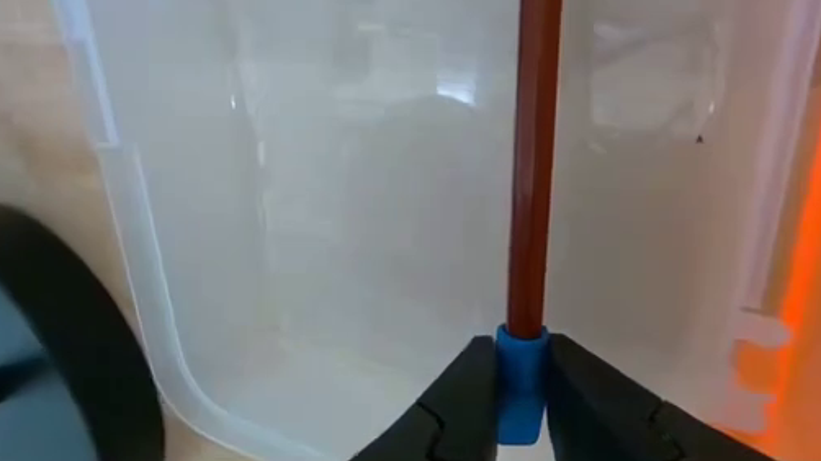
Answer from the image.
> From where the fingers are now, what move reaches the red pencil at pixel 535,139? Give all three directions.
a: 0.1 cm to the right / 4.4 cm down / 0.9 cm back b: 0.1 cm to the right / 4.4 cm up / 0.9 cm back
b
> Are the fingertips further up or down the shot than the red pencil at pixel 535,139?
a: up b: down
b
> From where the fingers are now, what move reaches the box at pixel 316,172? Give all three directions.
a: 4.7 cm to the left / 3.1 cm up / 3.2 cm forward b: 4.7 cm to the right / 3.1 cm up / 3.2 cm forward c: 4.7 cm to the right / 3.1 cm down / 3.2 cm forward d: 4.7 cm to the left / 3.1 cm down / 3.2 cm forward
a
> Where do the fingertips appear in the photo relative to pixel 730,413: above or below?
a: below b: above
b
